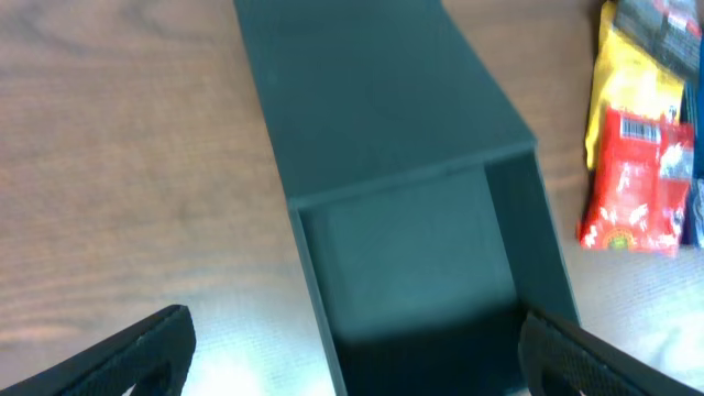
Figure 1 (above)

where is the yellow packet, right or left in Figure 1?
right
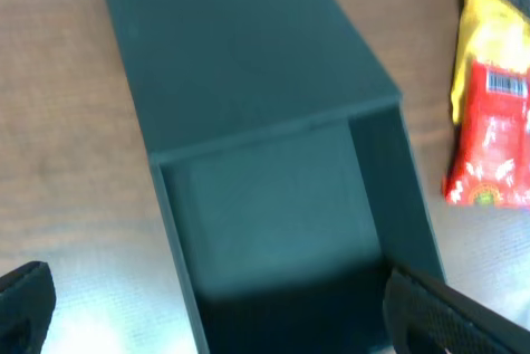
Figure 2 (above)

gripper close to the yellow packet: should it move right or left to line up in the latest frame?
right
